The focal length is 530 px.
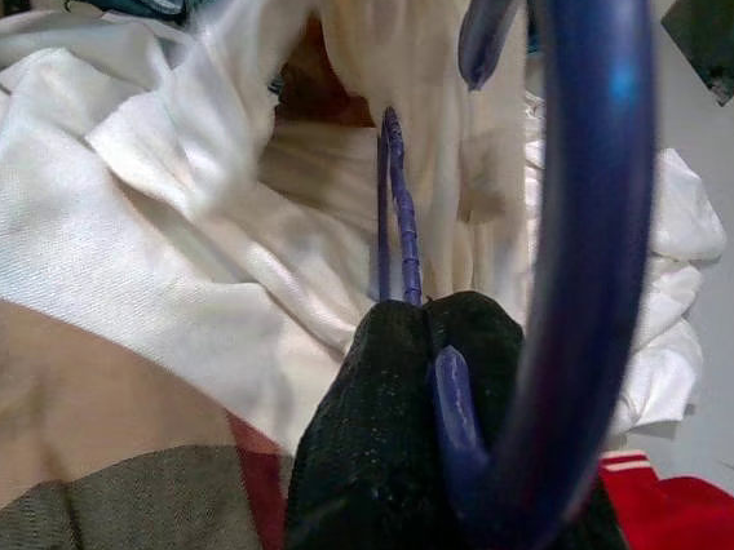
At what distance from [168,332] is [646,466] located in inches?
8.85

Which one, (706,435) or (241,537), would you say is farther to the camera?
(706,435)

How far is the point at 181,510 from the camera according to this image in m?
0.136

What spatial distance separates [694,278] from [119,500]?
1.449 ft

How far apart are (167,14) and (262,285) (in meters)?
0.253

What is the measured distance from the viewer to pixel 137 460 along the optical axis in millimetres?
138

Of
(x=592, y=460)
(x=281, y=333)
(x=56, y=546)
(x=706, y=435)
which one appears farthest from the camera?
(x=706, y=435)

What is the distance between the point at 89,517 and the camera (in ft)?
0.420

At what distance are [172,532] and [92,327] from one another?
57 millimetres

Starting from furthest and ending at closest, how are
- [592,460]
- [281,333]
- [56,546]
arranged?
[281,333] → [56,546] → [592,460]

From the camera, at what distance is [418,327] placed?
80 millimetres

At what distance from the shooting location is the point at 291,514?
57 mm

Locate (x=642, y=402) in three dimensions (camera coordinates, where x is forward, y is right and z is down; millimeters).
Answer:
(291, 157, 72)

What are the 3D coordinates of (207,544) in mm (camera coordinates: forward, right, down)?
(136, -41, 69)

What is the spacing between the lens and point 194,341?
0.154 metres

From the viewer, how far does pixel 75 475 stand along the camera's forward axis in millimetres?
132

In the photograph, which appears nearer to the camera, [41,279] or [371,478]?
[371,478]

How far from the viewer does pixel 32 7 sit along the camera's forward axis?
0.304 meters

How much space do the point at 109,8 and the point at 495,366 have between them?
1.259 feet

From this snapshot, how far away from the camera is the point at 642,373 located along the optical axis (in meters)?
0.303

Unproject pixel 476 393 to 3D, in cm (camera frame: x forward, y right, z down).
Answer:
(6.3, 1.3, 1.4)

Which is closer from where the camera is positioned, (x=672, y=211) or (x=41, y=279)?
(x=41, y=279)
